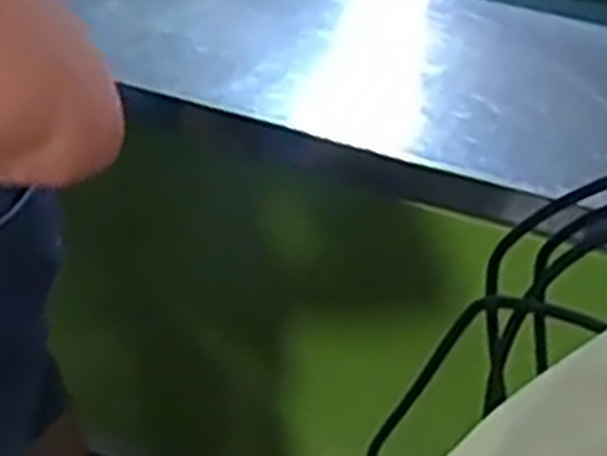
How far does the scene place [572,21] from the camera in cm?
104.7

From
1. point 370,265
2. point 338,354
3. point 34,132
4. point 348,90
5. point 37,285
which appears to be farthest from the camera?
point 338,354

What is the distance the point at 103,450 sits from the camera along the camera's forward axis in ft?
4.813

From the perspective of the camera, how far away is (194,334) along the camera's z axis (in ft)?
3.965

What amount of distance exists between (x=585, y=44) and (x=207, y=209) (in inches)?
14.66

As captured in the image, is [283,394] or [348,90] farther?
[283,394]

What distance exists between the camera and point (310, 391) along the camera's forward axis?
1216 mm

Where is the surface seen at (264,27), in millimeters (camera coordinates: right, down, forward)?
(-36, -184, 1040)

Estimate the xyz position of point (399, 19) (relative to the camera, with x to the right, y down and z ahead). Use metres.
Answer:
(0.088, -0.192, 1.044)

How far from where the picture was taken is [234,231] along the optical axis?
106.3 cm

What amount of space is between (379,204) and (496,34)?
0.199m

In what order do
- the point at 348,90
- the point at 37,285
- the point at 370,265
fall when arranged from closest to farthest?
the point at 37,285 < the point at 348,90 < the point at 370,265

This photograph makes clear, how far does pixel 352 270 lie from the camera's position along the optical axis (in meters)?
1.056

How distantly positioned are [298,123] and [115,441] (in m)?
0.685

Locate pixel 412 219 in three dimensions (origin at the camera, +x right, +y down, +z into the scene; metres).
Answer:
(0.094, -0.007, 0.974)

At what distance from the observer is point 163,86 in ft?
3.121

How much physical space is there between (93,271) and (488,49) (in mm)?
464

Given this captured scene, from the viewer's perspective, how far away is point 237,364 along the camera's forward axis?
1228mm

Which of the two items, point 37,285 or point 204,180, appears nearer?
point 37,285

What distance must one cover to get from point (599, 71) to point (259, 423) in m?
0.555

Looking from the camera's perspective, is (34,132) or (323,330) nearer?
(34,132)

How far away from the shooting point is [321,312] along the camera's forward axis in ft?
3.662

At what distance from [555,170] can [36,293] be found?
417 mm
